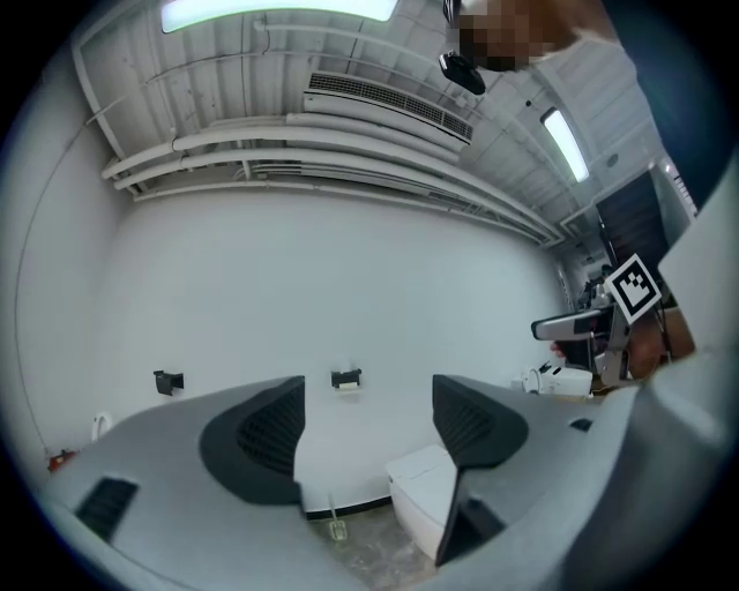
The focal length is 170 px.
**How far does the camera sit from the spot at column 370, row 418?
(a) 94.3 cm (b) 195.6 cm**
a

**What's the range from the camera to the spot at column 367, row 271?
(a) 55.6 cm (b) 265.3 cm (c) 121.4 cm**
c

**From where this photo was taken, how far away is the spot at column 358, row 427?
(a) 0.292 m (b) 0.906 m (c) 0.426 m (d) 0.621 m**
b

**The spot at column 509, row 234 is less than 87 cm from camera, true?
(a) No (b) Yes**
a

